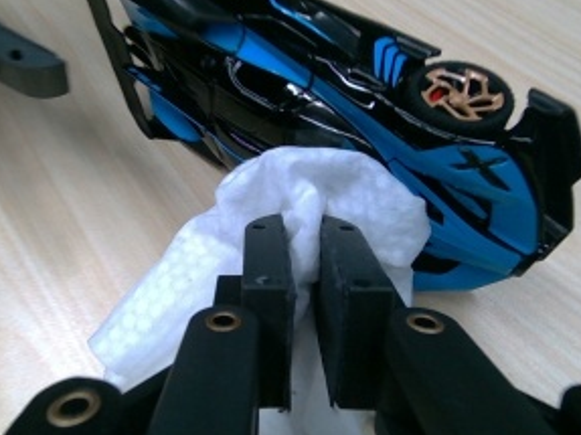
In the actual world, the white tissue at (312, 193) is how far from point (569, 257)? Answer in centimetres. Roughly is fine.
~10cm
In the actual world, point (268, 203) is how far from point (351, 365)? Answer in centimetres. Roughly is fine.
~4cm
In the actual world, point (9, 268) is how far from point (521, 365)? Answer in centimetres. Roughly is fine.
~17cm
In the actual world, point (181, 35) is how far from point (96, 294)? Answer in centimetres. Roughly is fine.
~9cm
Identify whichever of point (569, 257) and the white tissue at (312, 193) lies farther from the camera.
point (569, 257)
